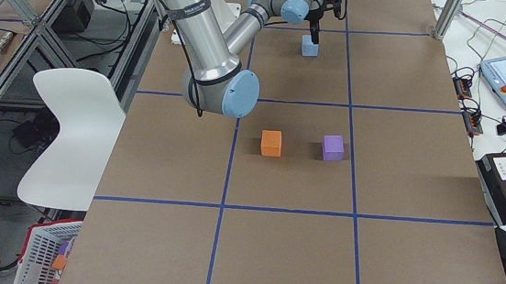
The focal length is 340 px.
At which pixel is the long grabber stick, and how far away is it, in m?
(471, 18), 1.660 m
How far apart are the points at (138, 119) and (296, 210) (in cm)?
63.9
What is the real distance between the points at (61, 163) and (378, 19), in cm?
156.3
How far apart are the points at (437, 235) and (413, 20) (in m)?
0.936
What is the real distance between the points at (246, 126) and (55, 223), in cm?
113.6
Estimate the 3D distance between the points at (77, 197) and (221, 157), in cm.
77.6
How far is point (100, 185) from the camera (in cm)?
106.1
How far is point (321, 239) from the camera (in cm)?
96.4
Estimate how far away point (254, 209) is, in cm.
101.4
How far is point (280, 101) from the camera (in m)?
1.245
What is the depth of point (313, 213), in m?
1.006
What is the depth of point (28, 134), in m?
1.977
